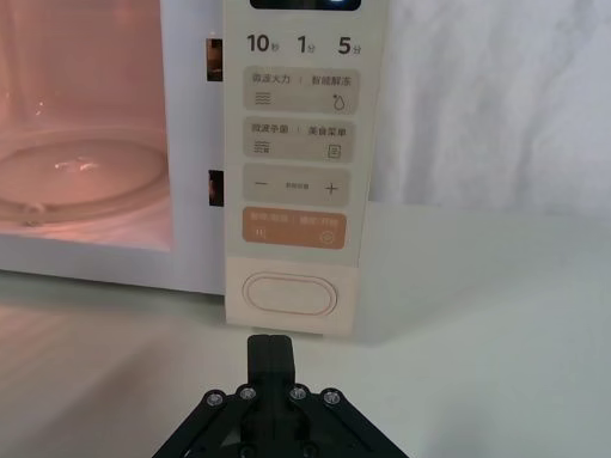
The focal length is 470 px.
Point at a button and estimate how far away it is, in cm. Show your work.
Position in the image: (272, 292)
Opposite edges: (243, 289), (337, 298)
Span in the image = sqrt((337 - 243)**2 + (298 - 289)**2) = 94 px
Real span ~ 5.8 cm
Depth = focal length * real span / span in the image = 470 * 5.8 / 94 = 29.0 cm
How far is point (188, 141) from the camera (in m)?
0.262
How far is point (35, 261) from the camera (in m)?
0.327
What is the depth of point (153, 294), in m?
0.351
